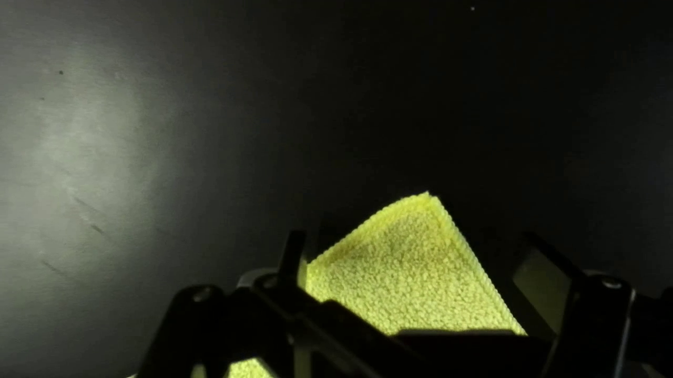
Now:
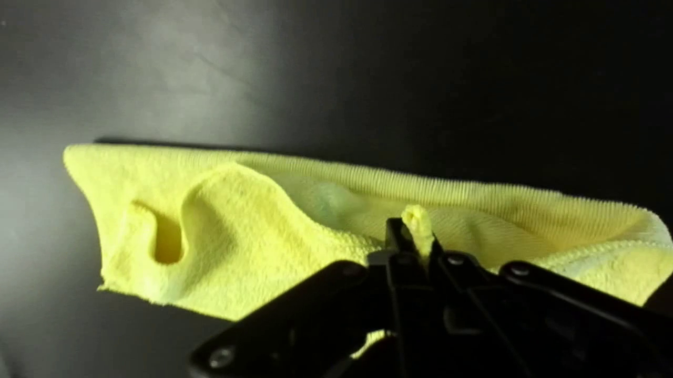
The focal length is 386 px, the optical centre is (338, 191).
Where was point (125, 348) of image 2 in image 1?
out of view
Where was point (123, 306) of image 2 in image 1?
out of view
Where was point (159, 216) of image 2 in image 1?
out of view
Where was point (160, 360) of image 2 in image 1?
out of view
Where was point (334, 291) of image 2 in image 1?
on the gripper
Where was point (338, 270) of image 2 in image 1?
on the gripper
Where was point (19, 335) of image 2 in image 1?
out of view
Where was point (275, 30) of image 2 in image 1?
[153, 242]
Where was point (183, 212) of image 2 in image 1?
out of view
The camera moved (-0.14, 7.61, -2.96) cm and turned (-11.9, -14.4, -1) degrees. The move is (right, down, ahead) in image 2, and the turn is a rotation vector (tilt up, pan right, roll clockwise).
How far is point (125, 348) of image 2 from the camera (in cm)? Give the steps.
Same point in image 1: out of view, so can't triangulate
Estimated depth ~ 35.0 cm
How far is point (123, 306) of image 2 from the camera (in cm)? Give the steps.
Same point in image 1: out of view, so can't triangulate
Estimated depth ~ 33.3 cm
